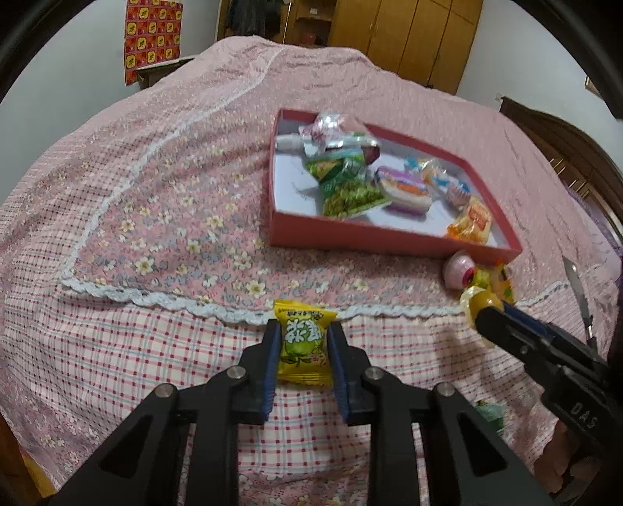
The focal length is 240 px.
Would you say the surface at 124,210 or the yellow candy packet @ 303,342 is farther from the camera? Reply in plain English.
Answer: The surface at 124,210 sits farther back.
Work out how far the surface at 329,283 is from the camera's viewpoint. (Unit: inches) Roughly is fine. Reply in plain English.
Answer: Its depth is about 6 inches.
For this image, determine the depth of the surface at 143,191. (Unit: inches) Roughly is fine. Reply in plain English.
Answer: It's about 6 inches away.
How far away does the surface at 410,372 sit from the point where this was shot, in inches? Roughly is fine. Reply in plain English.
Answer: Roughly 5 inches from the viewpoint.
